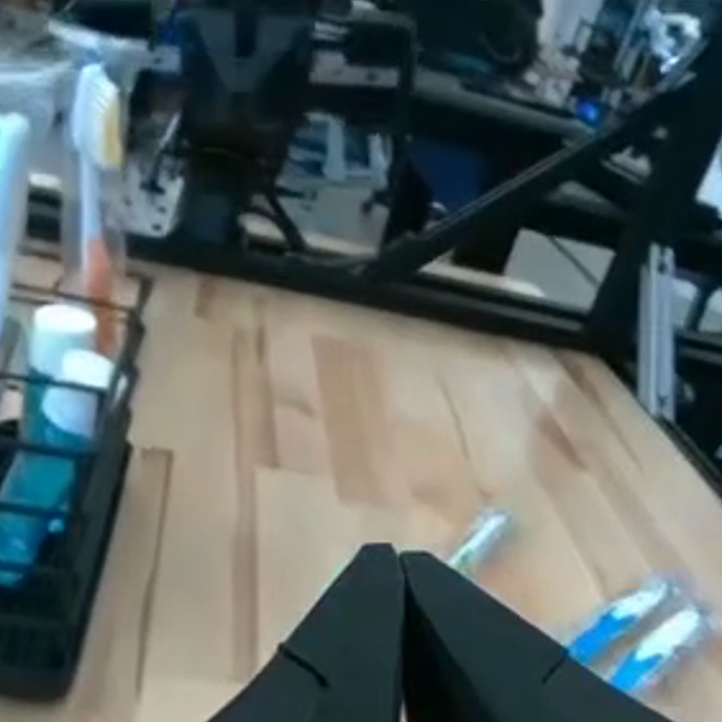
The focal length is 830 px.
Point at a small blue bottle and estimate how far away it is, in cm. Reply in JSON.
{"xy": [62, 408], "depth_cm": 26.8}
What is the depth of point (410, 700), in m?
0.091
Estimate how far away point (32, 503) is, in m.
0.265
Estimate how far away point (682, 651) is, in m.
0.372
